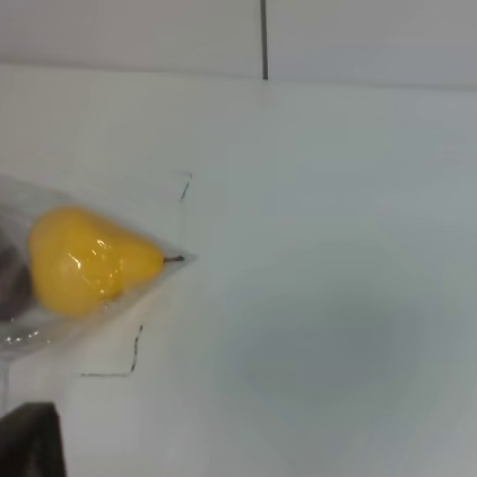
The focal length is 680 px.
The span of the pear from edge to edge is 75 millimetres.
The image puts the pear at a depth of 473 millimetres.
